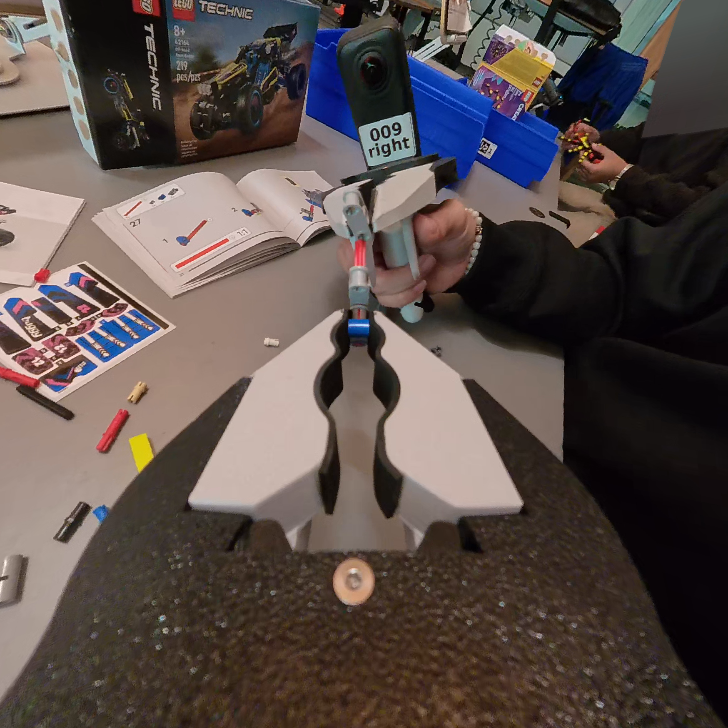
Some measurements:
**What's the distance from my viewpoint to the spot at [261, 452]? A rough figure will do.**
I'd say 7 cm.

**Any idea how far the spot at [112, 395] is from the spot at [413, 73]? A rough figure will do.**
Roughly 73 cm.

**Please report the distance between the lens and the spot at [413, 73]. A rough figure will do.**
Looks like 60 cm.

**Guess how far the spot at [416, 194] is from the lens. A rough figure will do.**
Close to 16 cm.

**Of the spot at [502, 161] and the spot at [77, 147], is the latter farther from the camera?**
no

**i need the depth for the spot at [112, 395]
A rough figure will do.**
Close to 19 cm.

